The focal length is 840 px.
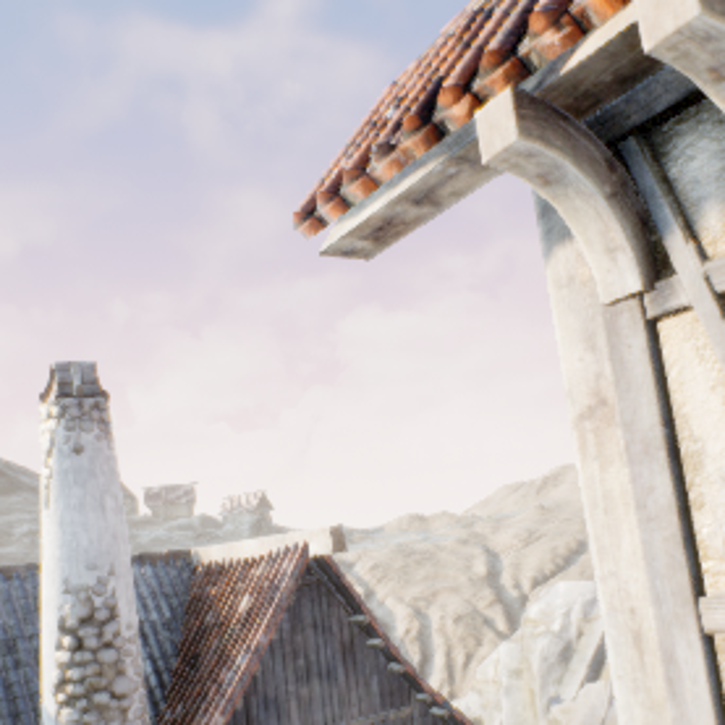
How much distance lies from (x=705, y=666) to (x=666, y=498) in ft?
1.52

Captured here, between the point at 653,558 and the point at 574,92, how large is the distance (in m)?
1.33

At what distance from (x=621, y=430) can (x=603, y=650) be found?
37.0m

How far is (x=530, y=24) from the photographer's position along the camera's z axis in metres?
2.27

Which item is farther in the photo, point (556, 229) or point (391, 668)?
point (391, 668)

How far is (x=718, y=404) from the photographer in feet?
7.70

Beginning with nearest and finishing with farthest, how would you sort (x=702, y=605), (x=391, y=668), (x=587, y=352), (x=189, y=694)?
(x=702, y=605) → (x=587, y=352) → (x=189, y=694) → (x=391, y=668)

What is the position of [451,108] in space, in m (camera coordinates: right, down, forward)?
(0.25, -0.74, 2.58)

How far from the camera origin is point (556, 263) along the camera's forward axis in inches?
114

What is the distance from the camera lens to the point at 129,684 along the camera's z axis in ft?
26.5

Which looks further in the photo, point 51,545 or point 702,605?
point 51,545

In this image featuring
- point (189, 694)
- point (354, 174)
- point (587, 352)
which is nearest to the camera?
point (587, 352)

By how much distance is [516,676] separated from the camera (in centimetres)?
3860

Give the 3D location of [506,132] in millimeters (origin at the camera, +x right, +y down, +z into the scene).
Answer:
(384, -618, 2377)

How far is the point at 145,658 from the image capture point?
34.1ft

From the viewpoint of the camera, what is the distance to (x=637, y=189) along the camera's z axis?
8.42 feet

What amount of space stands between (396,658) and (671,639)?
28.1 ft

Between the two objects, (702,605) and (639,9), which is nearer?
(639,9)

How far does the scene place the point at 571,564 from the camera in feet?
186

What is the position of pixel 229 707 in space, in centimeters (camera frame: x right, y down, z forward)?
(-146, 377, 876)

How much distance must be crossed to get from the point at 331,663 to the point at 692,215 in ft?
28.7

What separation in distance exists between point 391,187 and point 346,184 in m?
0.16

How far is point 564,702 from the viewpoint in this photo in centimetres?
3528
